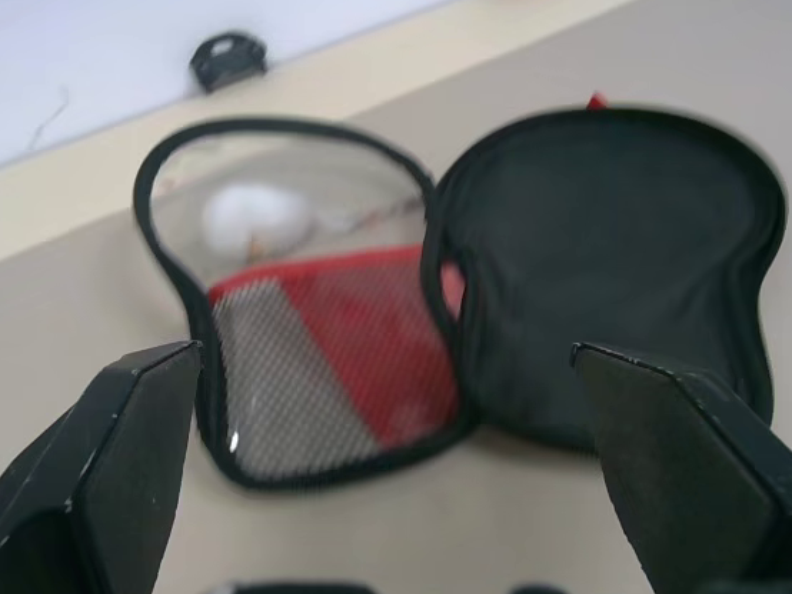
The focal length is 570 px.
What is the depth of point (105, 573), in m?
0.063
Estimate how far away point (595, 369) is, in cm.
9.8
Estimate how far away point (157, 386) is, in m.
0.079
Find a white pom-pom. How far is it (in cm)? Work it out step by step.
Position in the image: (252, 220)
Edges: (202, 223), (313, 223)
Apparent size = 313 - 202 = 111 px
True size ≈ 6.0 cm
Distance from the camera = focal length * true size / apparent size = 570 * 6.0 / 111 = 30.8 cm
